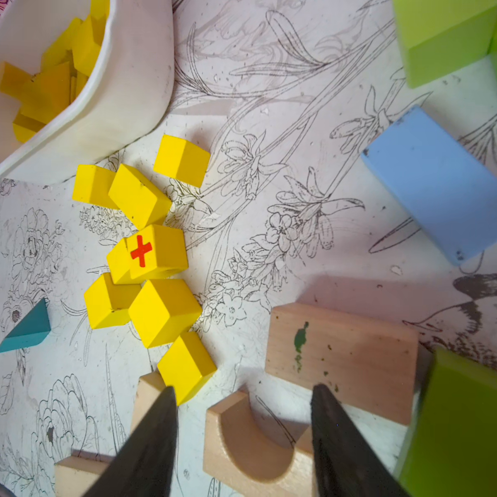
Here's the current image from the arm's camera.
Question: Check: the green block at x=472, y=429 lies to the left of the end effector? Yes or no?
Answer: no

Question: What translation of the gripper, in its own frame, lands the fingertips on the tan arch block at x=252, y=444? [centimetres] Answer in a sentence.
Answer: Head 0.5 cm to the right, 7.0 cm down and 2.7 cm forward.

Question: How much up-down offset separates the green block at x=472, y=429 from the TCP's approach line in the tool frame? [centimetres] Tell me briefly.
Answer: Roughly 0.2 cm down.

